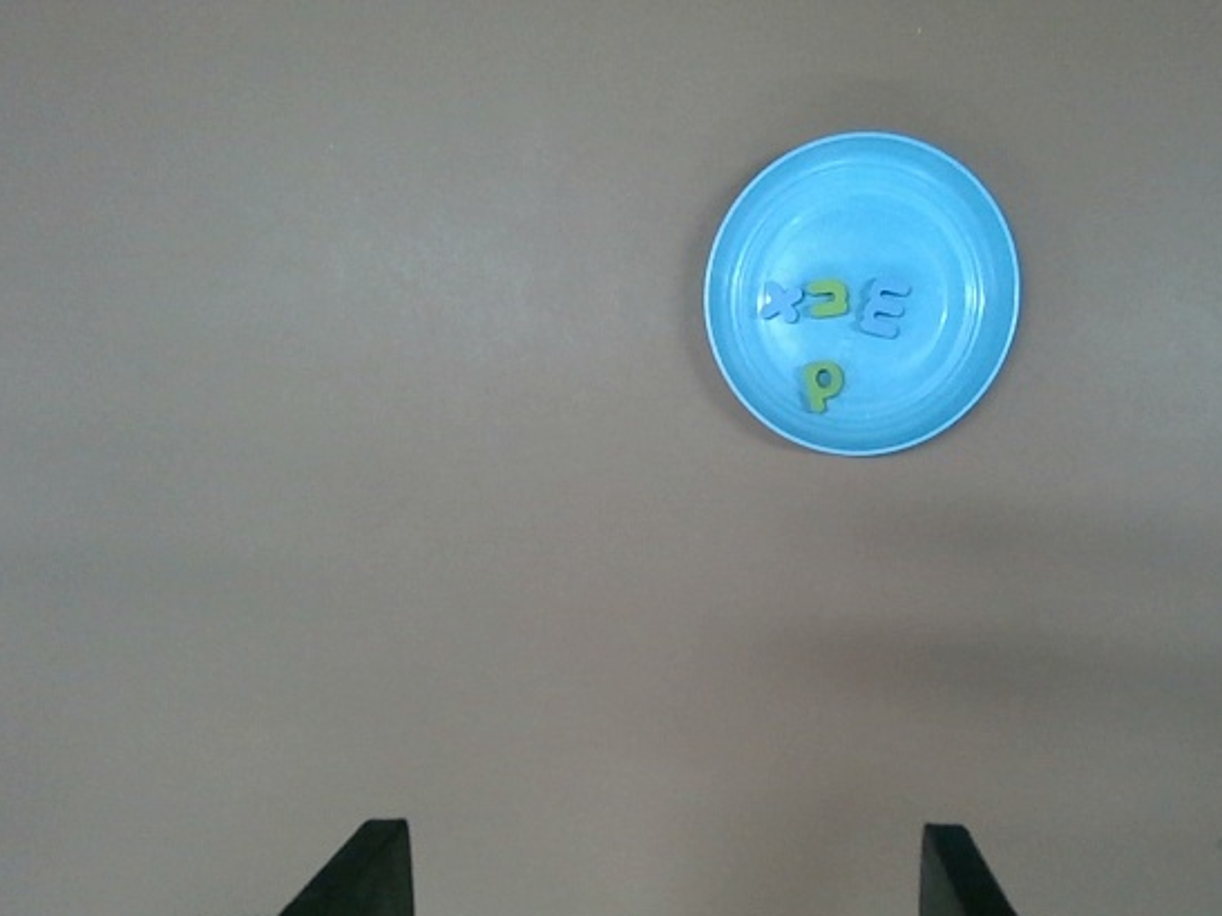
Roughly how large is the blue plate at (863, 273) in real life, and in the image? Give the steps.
Physical span ≈ 20.0 cm
Edges: (861, 132), (861, 454)
Span in pixels = 454 - 132 = 322 px
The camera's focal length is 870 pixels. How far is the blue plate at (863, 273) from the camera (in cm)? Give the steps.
Distance = focal length * physical span / span in pixels = 870 * 20.0 / 322 = 54.0 cm
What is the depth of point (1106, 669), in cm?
61.2
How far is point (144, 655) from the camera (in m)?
0.636
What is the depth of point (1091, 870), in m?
0.639
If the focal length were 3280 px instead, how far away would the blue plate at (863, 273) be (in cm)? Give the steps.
Distance = focal length * physical span / span in pixels = 3280 * 20.0 / 322 = 203.7 cm
